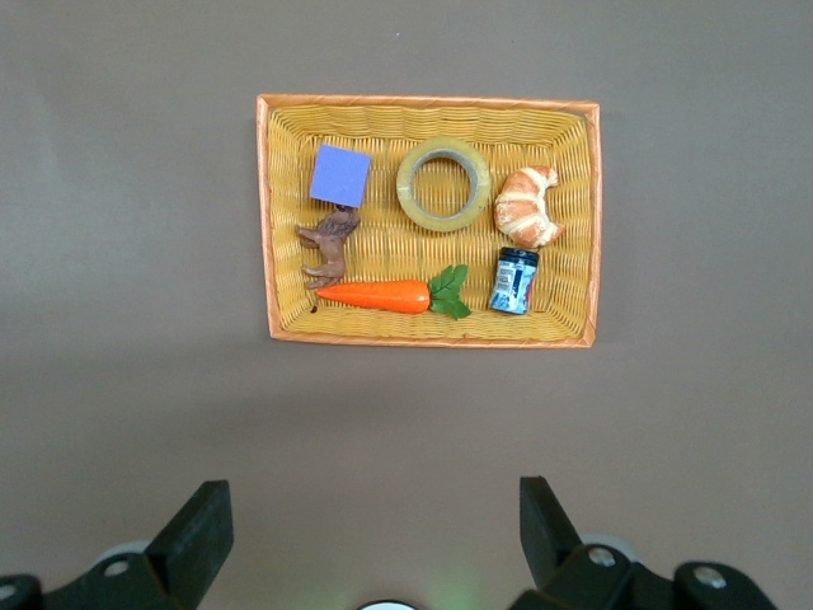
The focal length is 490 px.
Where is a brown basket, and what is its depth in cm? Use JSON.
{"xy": [517, 134], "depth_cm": 60.6}
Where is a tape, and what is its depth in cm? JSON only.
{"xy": [445, 146], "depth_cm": 58.2}
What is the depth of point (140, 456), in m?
0.658
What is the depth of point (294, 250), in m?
0.613
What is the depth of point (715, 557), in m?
0.678
